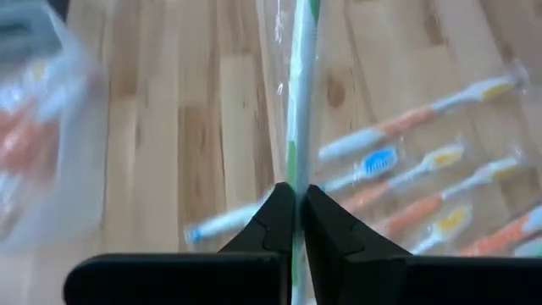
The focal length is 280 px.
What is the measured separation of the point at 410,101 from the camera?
0.813 feet

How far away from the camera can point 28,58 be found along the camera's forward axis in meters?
0.271

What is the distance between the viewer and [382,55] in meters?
0.264

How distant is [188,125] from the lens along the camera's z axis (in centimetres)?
26.4

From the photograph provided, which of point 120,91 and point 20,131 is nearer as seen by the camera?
point 20,131

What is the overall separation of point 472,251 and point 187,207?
0.761 ft

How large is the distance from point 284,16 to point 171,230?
0.240m

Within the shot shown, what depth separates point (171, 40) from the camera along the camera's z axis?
0.970ft

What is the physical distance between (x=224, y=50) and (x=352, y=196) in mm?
193

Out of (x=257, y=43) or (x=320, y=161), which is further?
(x=257, y=43)

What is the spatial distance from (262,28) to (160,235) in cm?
22.7

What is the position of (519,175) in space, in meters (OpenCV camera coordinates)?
(0.200, 0.017, 0.220)

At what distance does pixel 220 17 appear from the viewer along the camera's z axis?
0.298 metres

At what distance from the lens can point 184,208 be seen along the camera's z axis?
24.1cm

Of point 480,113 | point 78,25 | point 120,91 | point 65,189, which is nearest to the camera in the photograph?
point 480,113

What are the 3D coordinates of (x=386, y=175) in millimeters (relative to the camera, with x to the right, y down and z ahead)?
(95, 17, 230)

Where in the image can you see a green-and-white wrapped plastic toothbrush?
[301, 102]

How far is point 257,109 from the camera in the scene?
0.857 ft
